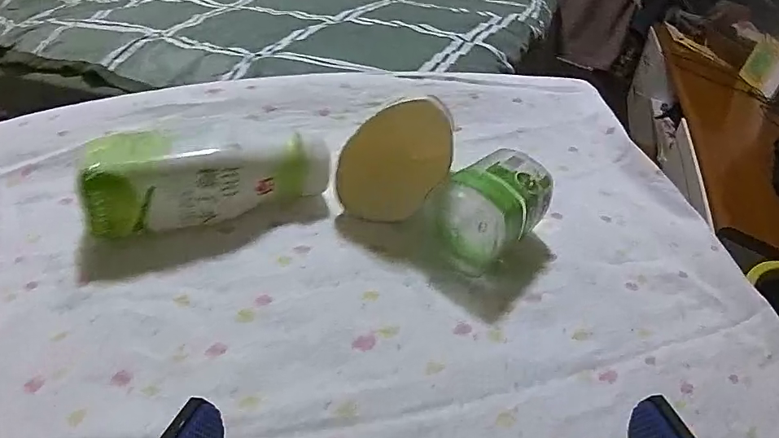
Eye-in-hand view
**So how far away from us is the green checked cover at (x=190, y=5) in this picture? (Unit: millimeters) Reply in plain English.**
The camera is separated from the green checked cover at (x=190, y=5) by 1142 millimeters.

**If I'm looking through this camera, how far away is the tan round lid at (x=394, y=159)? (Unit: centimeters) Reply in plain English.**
The camera is separated from the tan round lid at (x=394, y=159) by 27.1 centimeters.

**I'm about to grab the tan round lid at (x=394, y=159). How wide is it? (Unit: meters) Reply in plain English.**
A gripper closing on the tan round lid at (x=394, y=159) needs an opening of about 0.052 meters.

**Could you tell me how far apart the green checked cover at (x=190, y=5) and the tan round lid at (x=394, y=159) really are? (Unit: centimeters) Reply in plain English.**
The distance separating the green checked cover at (x=190, y=5) and the tan round lid at (x=394, y=159) is roughly 125.9 centimeters.

